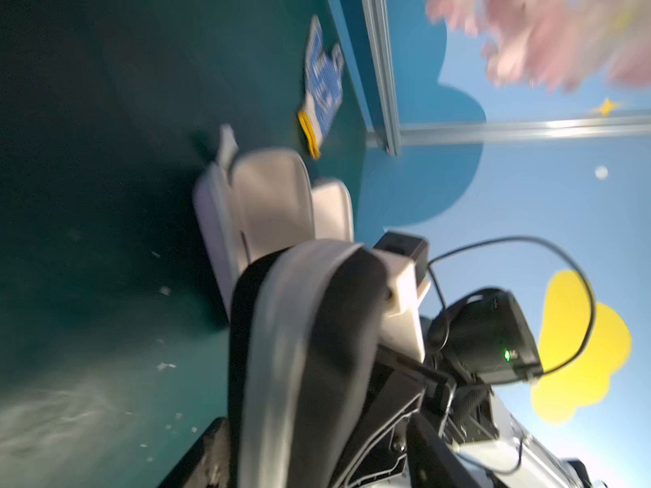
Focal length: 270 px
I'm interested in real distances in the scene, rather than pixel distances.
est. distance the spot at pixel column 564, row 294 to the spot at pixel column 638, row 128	380 mm
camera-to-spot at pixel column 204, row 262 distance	249 mm
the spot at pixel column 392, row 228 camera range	782 mm
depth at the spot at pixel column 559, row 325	651 mm
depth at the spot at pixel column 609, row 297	635 mm
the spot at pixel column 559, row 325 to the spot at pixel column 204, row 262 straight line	795 mm
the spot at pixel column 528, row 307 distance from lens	673 mm
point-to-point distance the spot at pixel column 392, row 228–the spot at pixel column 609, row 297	505 mm
